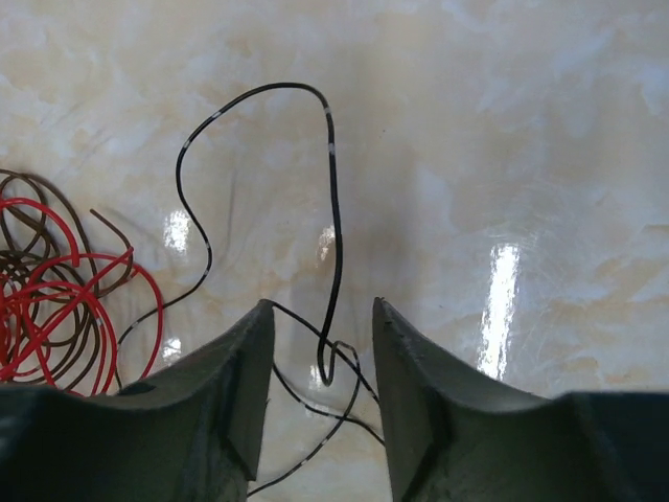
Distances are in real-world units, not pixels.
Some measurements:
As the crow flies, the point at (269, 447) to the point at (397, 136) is 12.0 centimetres.
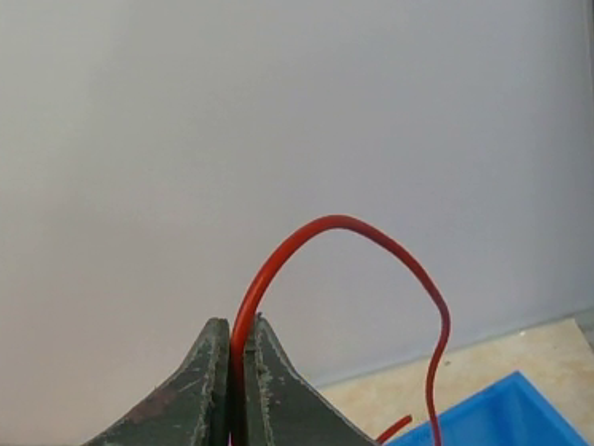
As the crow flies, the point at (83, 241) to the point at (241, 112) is 23.7 centimetres.
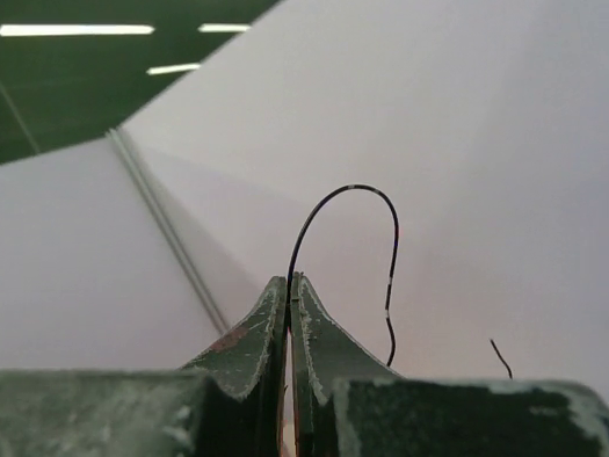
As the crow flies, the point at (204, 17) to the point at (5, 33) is 136.1 centimetres.
